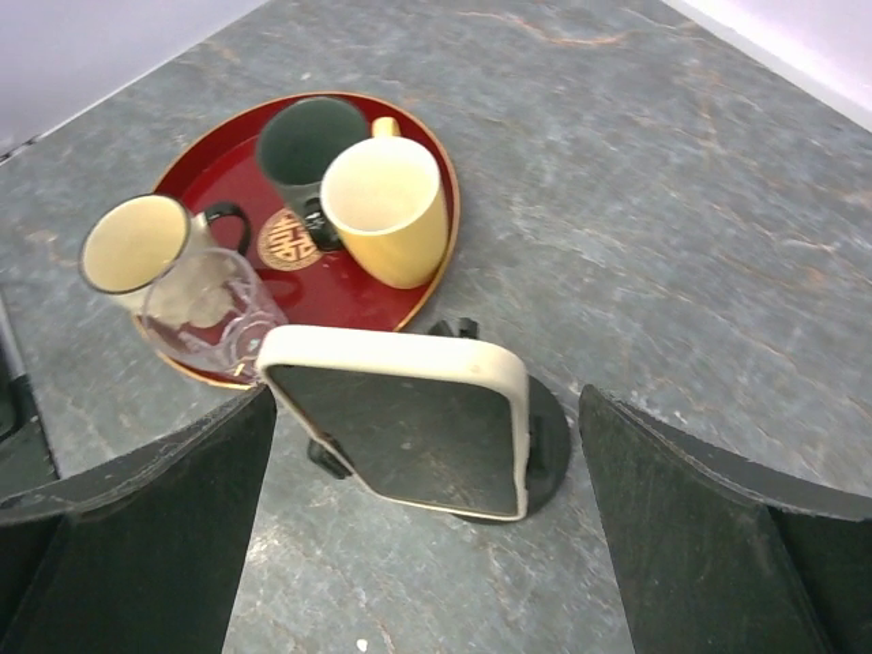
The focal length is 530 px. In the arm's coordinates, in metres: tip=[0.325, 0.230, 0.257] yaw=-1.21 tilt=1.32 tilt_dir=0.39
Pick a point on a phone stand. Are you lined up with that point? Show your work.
Phone stand: at (549, 428)
Going straight down, the gripper lands at: (426, 402)
Error right in the picture ≈ 0.052 m
Error up in the picture ≈ 0.052 m (as if seen from straight overhead; perspective puts the point's pixel below the landing spot)
Picture right, in the arm's axes = (cos(yaw), sin(yaw)) = (cos(-1.21), sin(-1.21)) = (0.353, -0.936)
Picture up, in the arm's axes = (-sin(yaw), cos(yaw)) = (0.936, 0.353)
Move = error right · picture right + error up · picture up = 0.052 · (0.353, -0.936) + 0.052 · (0.936, 0.353) = (0.067, -0.030) m
New position = tip + move = (0.325, 0.230) + (0.067, -0.030) = (0.392, 0.200) m
Length of the move = √(0.067² + (-0.030)²) = 0.073 m
Lined up (within 0.02 m)? 0.073 ≥ 0.02, so no
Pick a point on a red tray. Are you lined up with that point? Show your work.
Red tray: at (322, 289)
Going straight down, the gripper lands at: (426, 402)
Error right in the picture ≈ -0.125 m
Error up in the picture ≈ 0.183 m
Picture right, in the arm's axes = (cos(yaw), sin(yaw)) = (cos(-1.21), sin(-1.21)) = (0.353, -0.936)
Picture up, in the arm's axes = (-sin(yaw), cos(yaw)) = (0.936, 0.353)
Move = error right · picture right + error up · picture up = -0.125 · (0.353, -0.936) + 0.183 · (0.936, 0.353) = (0.127, 0.182) m
New position = tip + move = (0.325, 0.230) + (0.127, 0.182) = (0.452, 0.412) m
Length of the move = √(0.127² + 0.182²) = 0.222 m
Lined up (within 0.02 m)? 0.222 ≥ 0.02, so no
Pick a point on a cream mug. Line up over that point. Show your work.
Cream mug: at (141, 237)
Going straight down, the gripper lands at: (426, 402)
Error right in the picture ≈ -0.255 m
Error up in the picture ≈ 0.204 m
Picture right, in the arm's axes = (cos(yaw), sin(yaw)) = (cos(-1.21), sin(-1.21)) = (0.353, -0.936)
Picture up, in the arm's axes = (-sin(yaw), cos(yaw)) = (0.936, 0.353)
Move = error right · picture right + error up · picture up = -0.255 · (0.353, -0.936) + 0.204 · (0.936, 0.353) = (0.101, 0.311) m
New position = tip + move = (0.325, 0.230) + (0.101, 0.311) = (0.426, 0.541) m
Length of the move = √(0.101² + 0.311²) = 0.327 m
Lined up to begin with (within 0.02 m)? 0.327 ≥ 0.02, so no
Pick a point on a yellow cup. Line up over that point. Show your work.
Yellow cup: at (383, 196)
Going straight down, the gripper lands at: (426, 402)
Error right in the picture ≈ -0.051 m
Error up in the picture ≈ 0.196 m
Picture right, in the arm's axes = (cos(yaw), sin(yaw)) = (cos(-1.21), sin(-1.21)) = (0.353, -0.936)
Picture up, in the arm's axes = (-sin(yaw), cos(yaw)) = (0.936, 0.353)
Move = error right · picture right + error up · picture up = -0.051 · (0.353, -0.936) + 0.196 · (0.936, 0.353) = (0.165, 0.117) m
New position = tip + move = (0.325, 0.230) + (0.165, 0.117) = (0.490, 0.347) m
Length of the move = √(0.165² + 0.117²) = 0.202 m
Lined up to begin with (within 0.02 m)? 0.202 ≥ 0.02, so no
